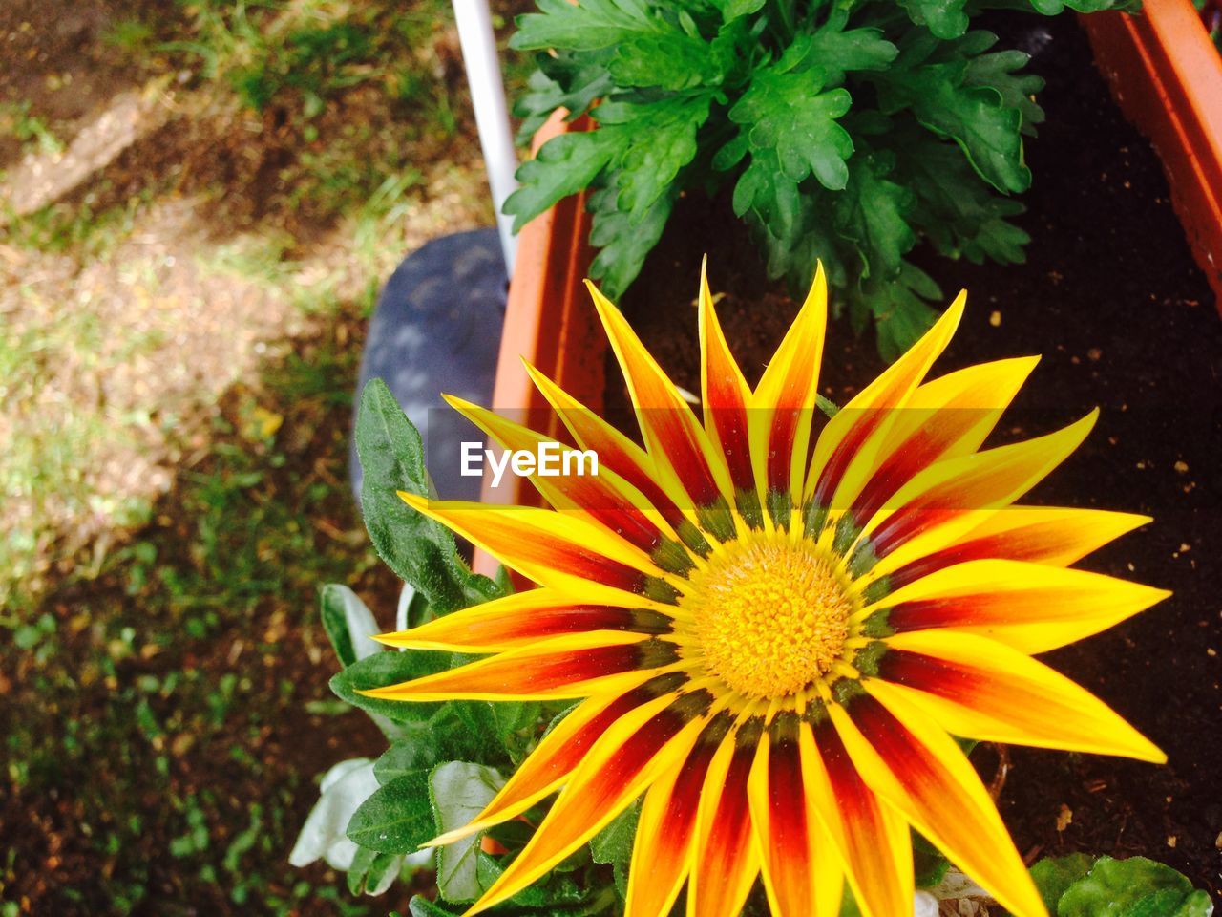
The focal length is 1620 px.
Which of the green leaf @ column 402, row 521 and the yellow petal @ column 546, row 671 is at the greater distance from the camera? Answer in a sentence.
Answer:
The green leaf is more distant.
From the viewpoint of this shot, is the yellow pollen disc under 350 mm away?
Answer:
yes
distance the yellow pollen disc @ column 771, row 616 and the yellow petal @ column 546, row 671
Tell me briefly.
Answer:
Best guess: 30 mm.
